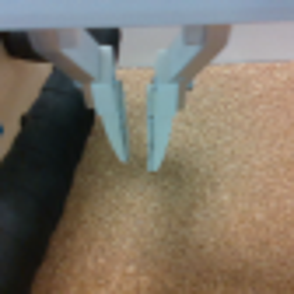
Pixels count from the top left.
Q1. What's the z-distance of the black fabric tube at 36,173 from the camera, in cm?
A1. Around 14.9cm.

